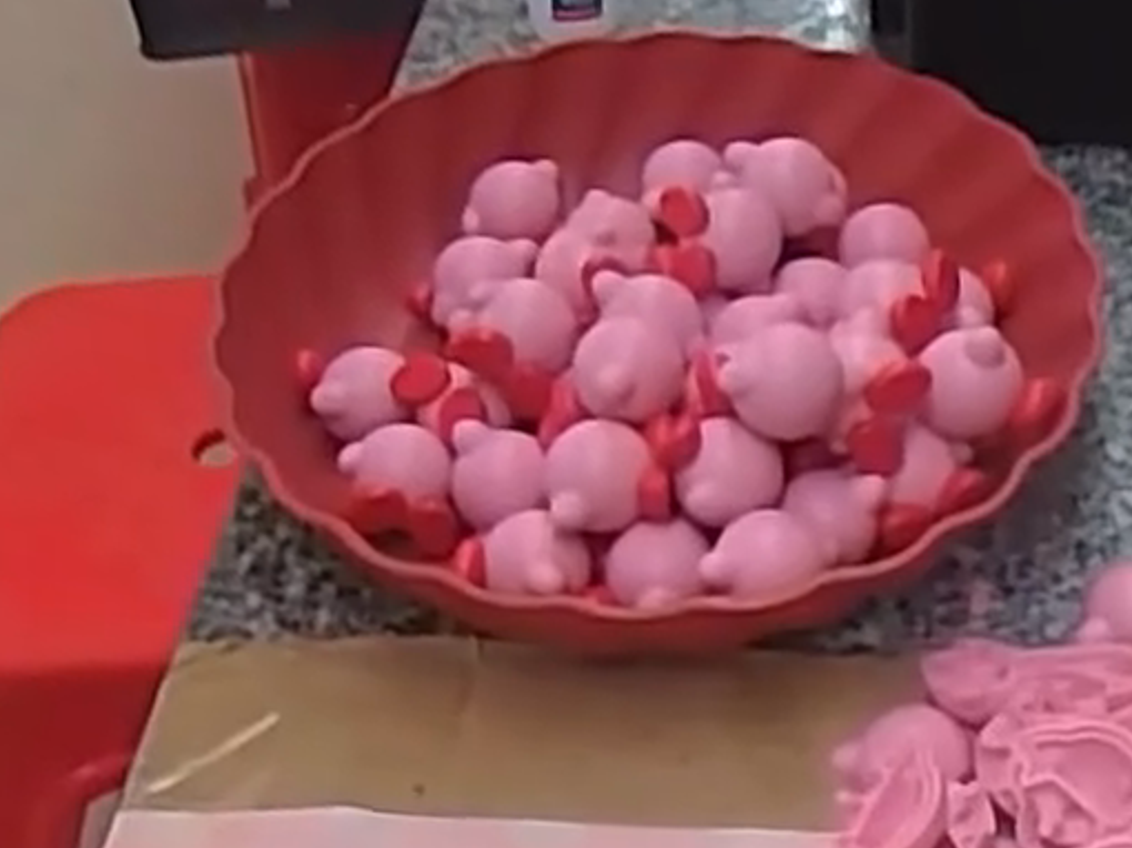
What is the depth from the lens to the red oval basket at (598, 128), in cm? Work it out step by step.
Edge pixels: (213, 333), (1105, 327)
Physical size parallel to the image plane ~ 25.8 cm
Size in pixels = sqrt((1105 - 213)**2 + (333 - 327)**2) = 892 px
Focal length ~ 1760 px
Depth = focal length * physical size / size in pixels = 1760 * 25.8 / 892 = 50.9 cm
